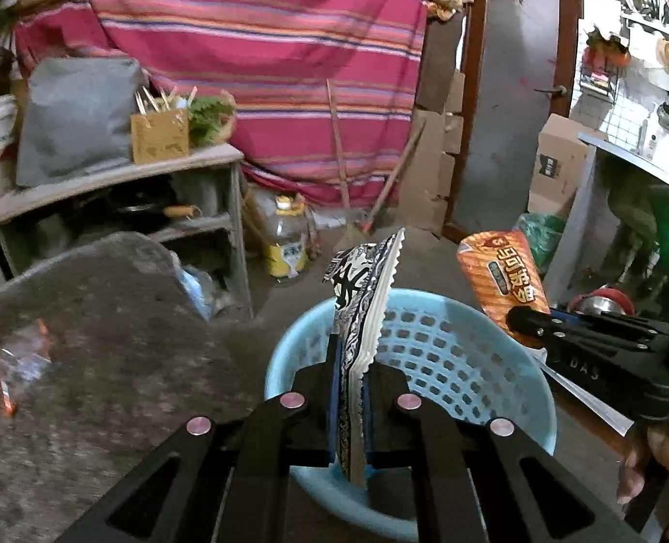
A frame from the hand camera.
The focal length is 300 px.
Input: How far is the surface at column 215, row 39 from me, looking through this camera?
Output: The surface at column 215, row 39 sits about 759 millimeters away.
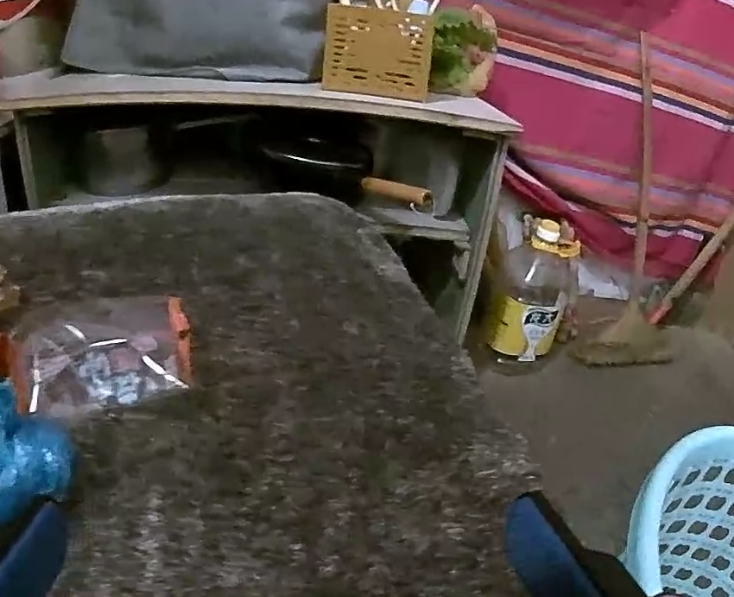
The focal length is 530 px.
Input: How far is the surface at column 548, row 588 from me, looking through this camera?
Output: The surface at column 548, row 588 sits about 88 millimeters away.
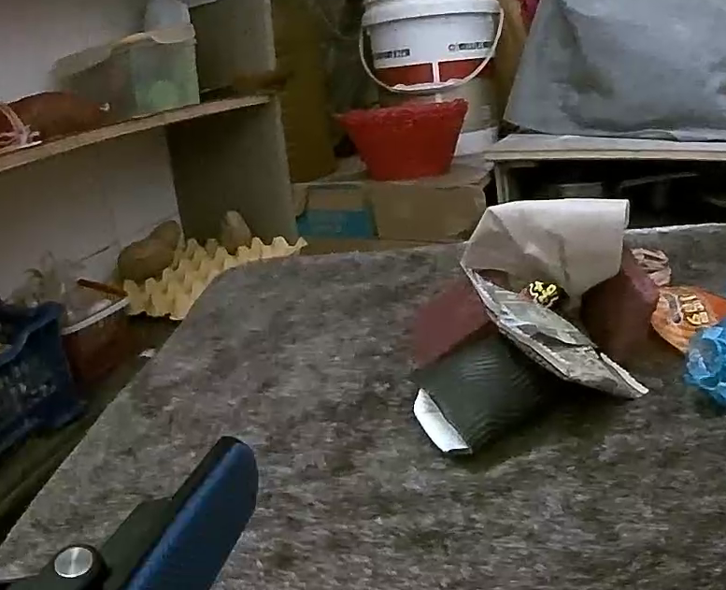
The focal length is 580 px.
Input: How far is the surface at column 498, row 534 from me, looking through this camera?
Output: The surface at column 498, row 534 sits about 252 millimeters away.
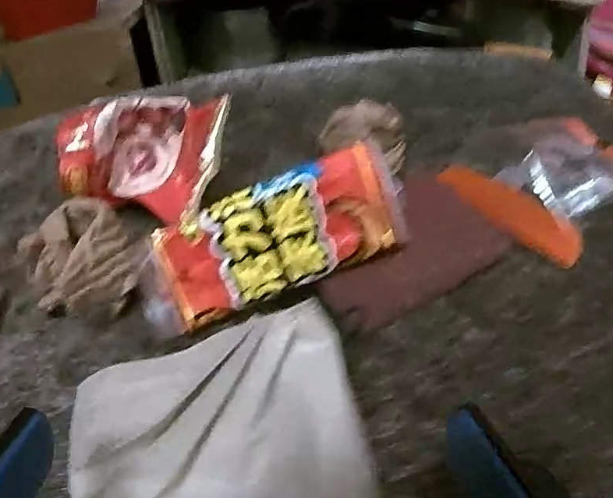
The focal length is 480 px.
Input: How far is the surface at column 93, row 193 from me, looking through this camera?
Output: The surface at column 93, row 193 sits about 231 millimeters away.
